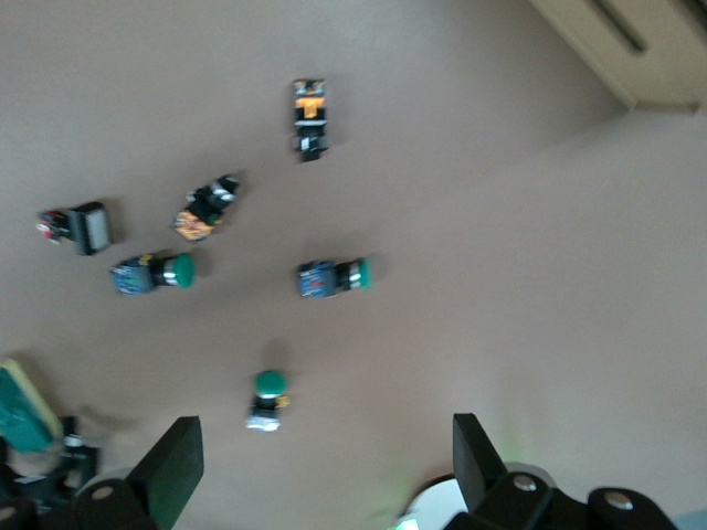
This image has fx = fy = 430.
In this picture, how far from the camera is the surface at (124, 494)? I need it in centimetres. 10.3 cm
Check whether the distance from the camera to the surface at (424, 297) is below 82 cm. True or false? true
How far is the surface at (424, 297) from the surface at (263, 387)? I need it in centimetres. 22.8 cm
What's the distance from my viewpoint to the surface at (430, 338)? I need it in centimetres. 55.1 cm
